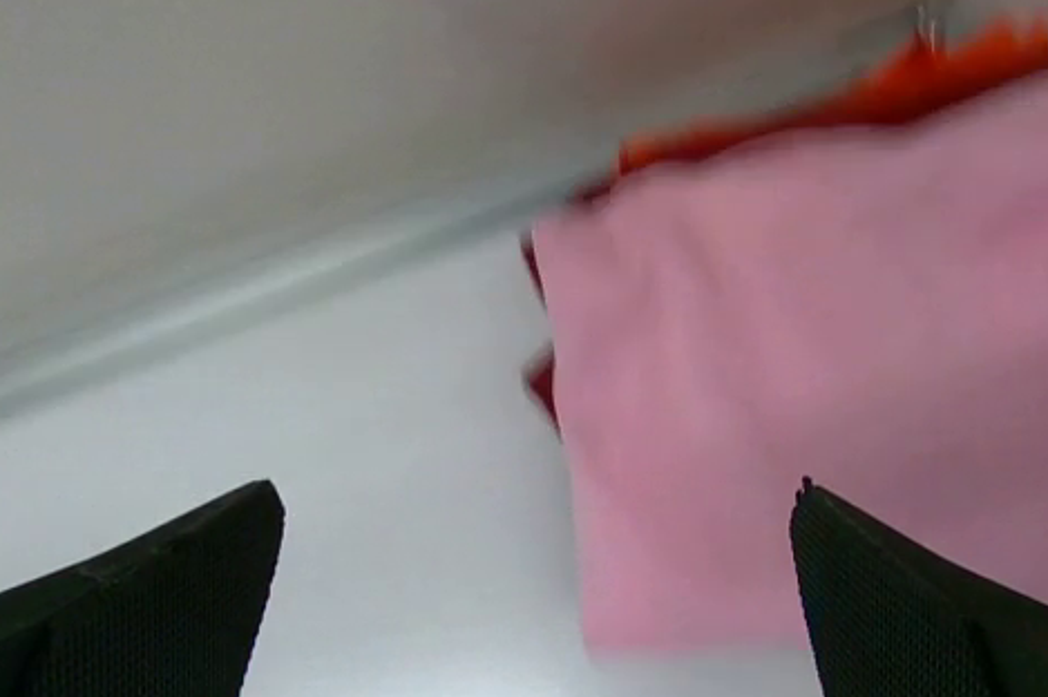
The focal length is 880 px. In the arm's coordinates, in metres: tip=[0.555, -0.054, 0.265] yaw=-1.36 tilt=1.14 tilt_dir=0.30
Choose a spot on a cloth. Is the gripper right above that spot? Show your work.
Cloth: at (946, 349)
Spot straight below the gripper: (651, 570)
Offset right in the image ≈ 0.107 m
Offset up in the image ≈ 0.073 m
Image right, in the arm's axes = (cos(yaw), sin(yaw)) = (cos(-1.36), sin(-1.36)) = (0.209, -0.978)
Image up, in the arm's axes = (-sin(yaw), cos(yaw)) = (0.978, 0.209)
Move = offset right × image right + offset up × image up = 0.107 × (0.209, -0.978) + 0.073 × (0.978, 0.209) = (0.094, -0.089) m
Goal = tip + move = (0.555, -0.054) + (0.094, -0.089) = (0.649, -0.143) m
Distance to move = √(0.094² + (-0.089)²) = 0.129 m
Lined up (within 0.02 m)? 0.129 ≥ 0.02, so no
